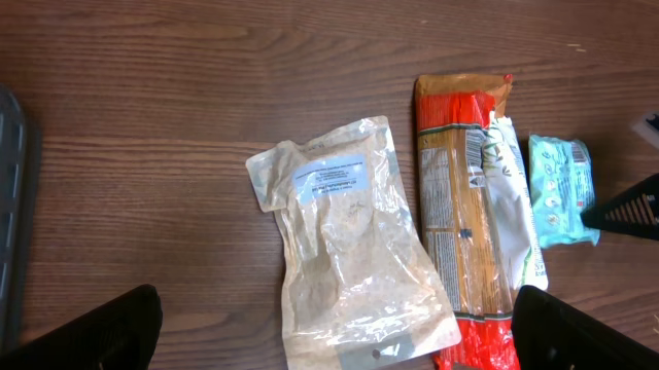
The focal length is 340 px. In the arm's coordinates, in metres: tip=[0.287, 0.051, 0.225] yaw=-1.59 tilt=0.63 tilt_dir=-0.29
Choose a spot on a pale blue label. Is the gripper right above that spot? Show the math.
Pale blue label: at (335, 175)
Going straight down, the gripper lands at: (283, 256)
Offset right in the picture ~ 0.044 m
Offset up in the picture ~ 0.076 m
Picture right, in the arm's axes = (cos(yaw), sin(yaw)) = (cos(-1.59), sin(-1.59)) = (-0.019, -1.000)
Picture up, in the arm's axes = (-sin(yaw), cos(yaw)) = (1.000, -0.019)
Move = offset right * picture right + offset up * picture up = 0.044 * (-0.019, -1.000) + 0.076 * (1.000, -0.019) = (0.075, -0.045) m
Target = tip + move = (0.287, 0.051) + (0.075, -0.045) = (0.362, 0.006) m
Distance to move = sqrt(0.075**2 + (-0.045)**2) = 0.087 m
Lined up (within 0.02 m)? 0.087 >= 0.02, so no
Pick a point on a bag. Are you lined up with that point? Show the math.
Bag: at (369, 318)
Going straight down, the gripper lands at: (283, 256)
Offset right in the picture ~ 0.076 m
Offset up in the picture ~ -0.054 m
Picture right, in the arm's axes = (cos(yaw), sin(yaw)) = (cos(-1.59), sin(-1.59)) = (-0.019, -1.000)
Picture up, in the arm's axes = (-sin(yaw), cos(yaw)) = (1.000, -0.019)
Move = offset right * picture right + offset up * picture up = 0.076 * (-0.019, -1.000) + (-0.054) * (1.000, -0.019) = (-0.055, -0.075) m
Target = tip + move = (0.287, 0.051) + (-0.055, -0.075) = (0.232, -0.024) m
Distance to move = sqrt((-0.055)**2 + (-0.075)**2) = 0.093 m
Lined up (within 0.02 m)? 0.093 >= 0.02, so no
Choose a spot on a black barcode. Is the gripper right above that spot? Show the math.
Black barcode: at (475, 135)
Going straight down, the gripper lands at: (283, 256)
Offset right in the picture ~ 0.172 m
Offset up in the picture ~ 0.115 m
Picture right, in the arm's axes = (cos(yaw), sin(yaw)) = (cos(-1.59), sin(-1.59)) = (-0.019, -1.000)
Picture up, in the arm's axes = (-sin(yaw), cos(yaw)) = (1.000, -0.019)
Move = offset right * picture right + offset up * picture up = 0.172 * (-0.019, -1.000) + 0.115 * (1.000, -0.019) = (0.112, -0.174) m
Target = tip + move = (0.287, 0.051) + (0.112, -0.174) = (0.399, -0.123) m
Distance to move = sqrt(0.112**2 + (-0.174)**2) = 0.207 m
Lined up (within 0.02 m)? 0.207 >= 0.02, so no
